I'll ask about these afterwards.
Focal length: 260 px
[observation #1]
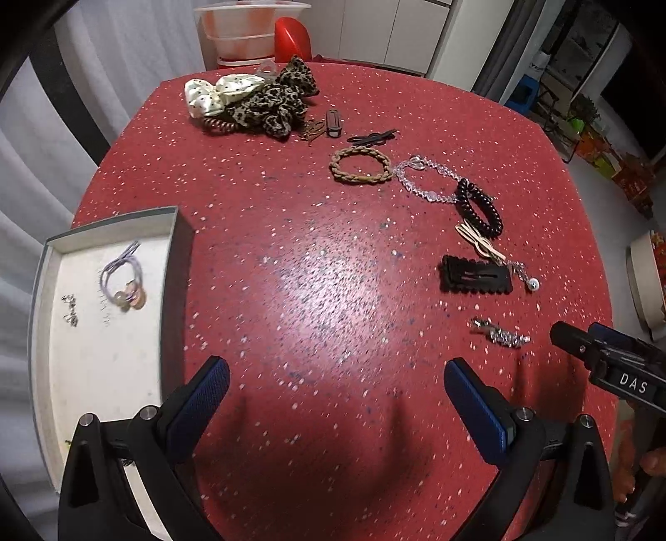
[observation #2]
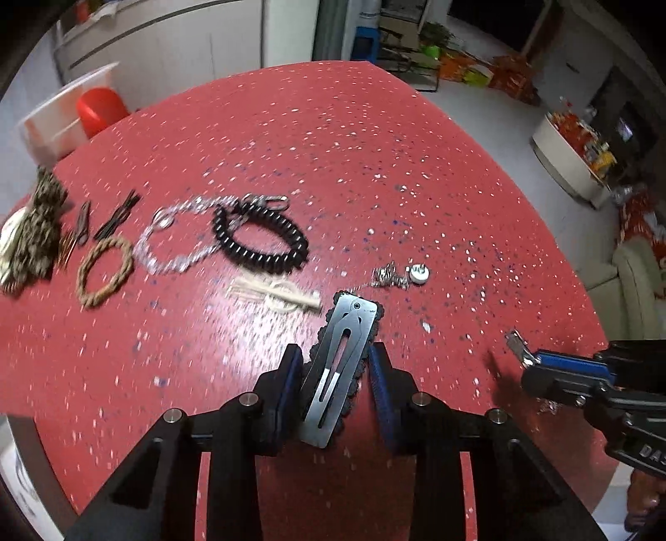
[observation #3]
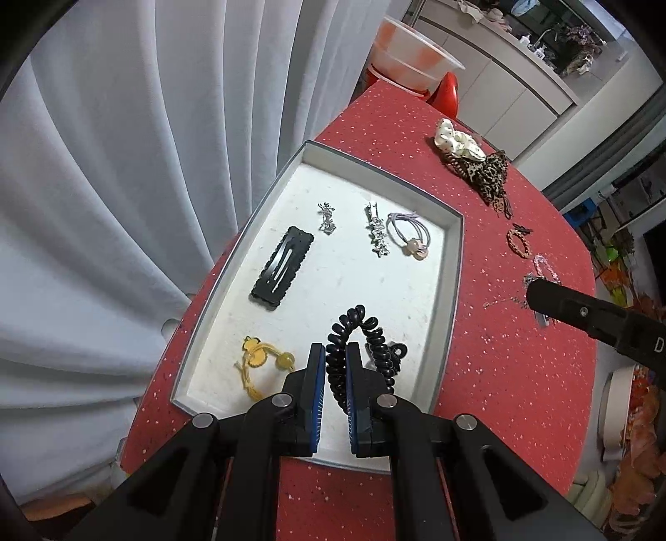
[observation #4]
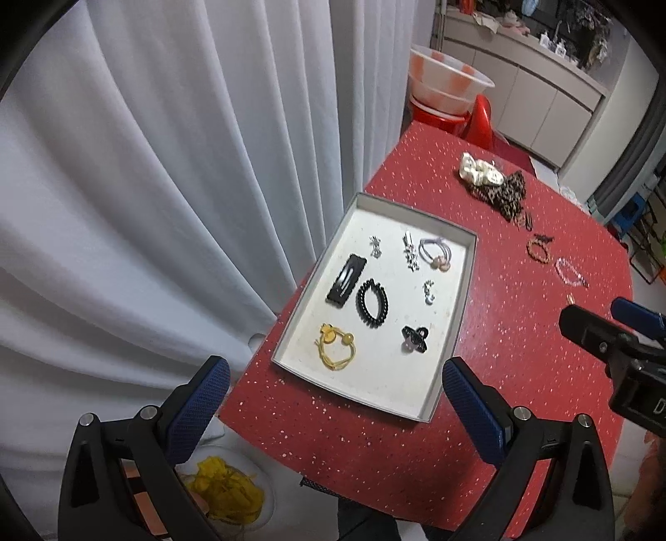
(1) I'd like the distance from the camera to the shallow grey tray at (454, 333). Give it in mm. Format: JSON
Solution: {"estimate_mm": 311}
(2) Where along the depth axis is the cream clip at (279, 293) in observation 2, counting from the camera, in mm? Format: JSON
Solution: {"estimate_mm": 133}
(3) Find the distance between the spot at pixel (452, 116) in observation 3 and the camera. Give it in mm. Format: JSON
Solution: {"estimate_mm": 653}
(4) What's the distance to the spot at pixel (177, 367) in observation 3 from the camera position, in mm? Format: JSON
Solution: {"estimate_mm": 188}
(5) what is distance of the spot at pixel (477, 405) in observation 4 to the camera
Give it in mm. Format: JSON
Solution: {"estimate_mm": 75}
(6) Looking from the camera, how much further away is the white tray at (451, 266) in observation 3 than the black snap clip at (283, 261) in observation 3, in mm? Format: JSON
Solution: {"estimate_mm": 36}
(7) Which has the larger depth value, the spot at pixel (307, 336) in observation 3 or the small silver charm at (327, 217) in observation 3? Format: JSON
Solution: {"estimate": "small silver charm at (327, 217) in observation 3"}
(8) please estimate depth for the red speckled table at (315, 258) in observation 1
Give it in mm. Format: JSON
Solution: {"estimate_mm": 194}
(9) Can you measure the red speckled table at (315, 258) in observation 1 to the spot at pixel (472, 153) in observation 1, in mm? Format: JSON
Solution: {"estimate_mm": 242}
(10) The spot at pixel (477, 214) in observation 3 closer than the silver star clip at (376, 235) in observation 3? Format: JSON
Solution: {"estimate": false}
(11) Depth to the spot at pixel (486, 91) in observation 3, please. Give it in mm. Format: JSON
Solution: {"estimate_mm": 1054}
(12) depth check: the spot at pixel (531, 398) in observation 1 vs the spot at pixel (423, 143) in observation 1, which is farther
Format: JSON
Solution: {"estimate": "spot at pixel (423, 143) in observation 1"}
